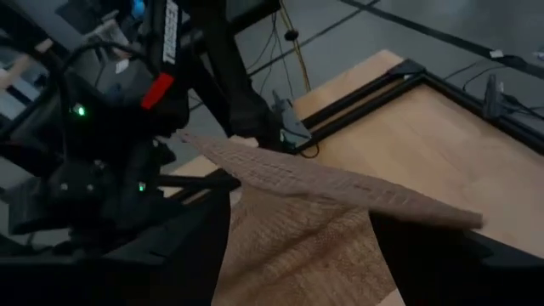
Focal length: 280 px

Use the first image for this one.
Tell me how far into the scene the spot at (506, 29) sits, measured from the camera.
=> 168 centimetres
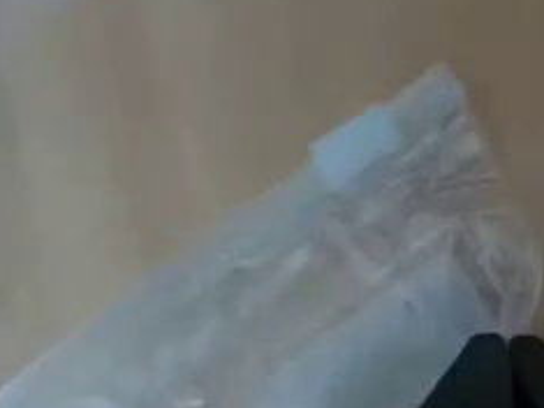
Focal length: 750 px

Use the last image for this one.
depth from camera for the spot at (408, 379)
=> 12 centimetres
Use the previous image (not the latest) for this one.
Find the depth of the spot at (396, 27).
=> 217 centimetres
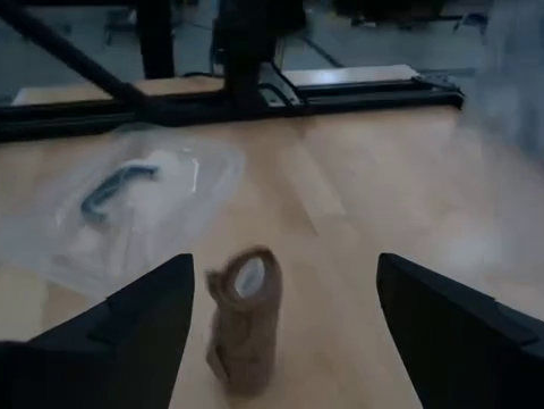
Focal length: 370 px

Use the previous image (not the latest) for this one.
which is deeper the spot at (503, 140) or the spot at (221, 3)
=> The spot at (221, 3)
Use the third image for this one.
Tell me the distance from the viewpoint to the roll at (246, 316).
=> 19 centimetres
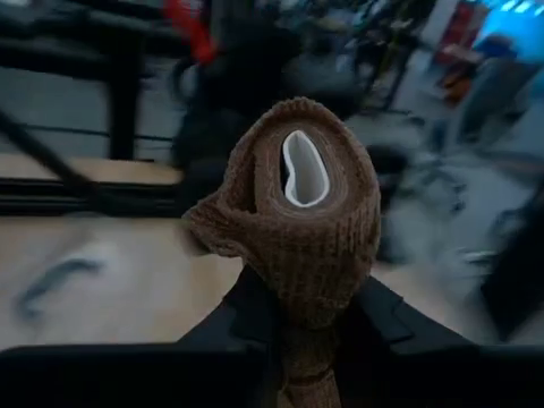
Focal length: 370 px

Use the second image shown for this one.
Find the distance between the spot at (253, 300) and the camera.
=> 14 centimetres
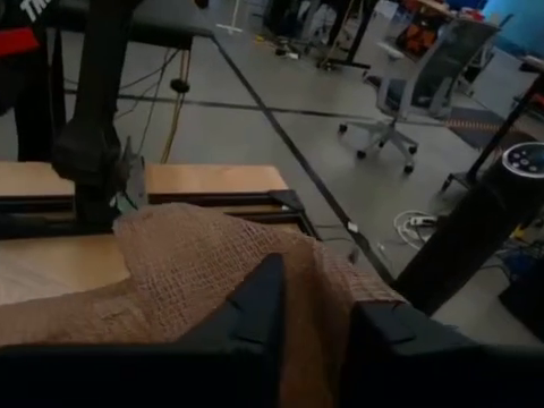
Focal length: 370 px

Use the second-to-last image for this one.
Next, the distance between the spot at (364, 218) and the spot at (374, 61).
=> 465 centimetres
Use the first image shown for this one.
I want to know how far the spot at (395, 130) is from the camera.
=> 56 centimetres
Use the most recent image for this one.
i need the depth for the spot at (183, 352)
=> 3 centimetres
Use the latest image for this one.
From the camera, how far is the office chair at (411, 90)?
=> 245 centimetres
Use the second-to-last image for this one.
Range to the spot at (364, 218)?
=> 8 centimetres
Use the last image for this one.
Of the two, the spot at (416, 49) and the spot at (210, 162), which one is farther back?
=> The spot at (416, 49)
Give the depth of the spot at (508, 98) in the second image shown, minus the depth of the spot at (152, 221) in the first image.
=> -13 centimetres
